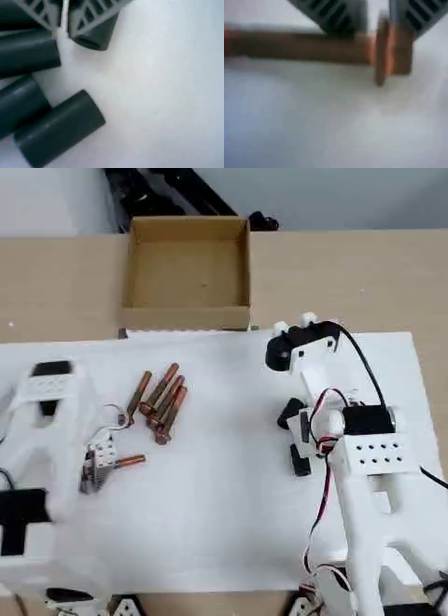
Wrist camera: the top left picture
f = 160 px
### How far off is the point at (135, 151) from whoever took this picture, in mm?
189 mm.

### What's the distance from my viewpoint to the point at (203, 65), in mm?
188 mm.

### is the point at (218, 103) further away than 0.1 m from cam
Yes.

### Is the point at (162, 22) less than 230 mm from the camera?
Yes.

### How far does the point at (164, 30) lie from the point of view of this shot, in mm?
182 mm.

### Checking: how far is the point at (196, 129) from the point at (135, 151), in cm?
7.9 cm.

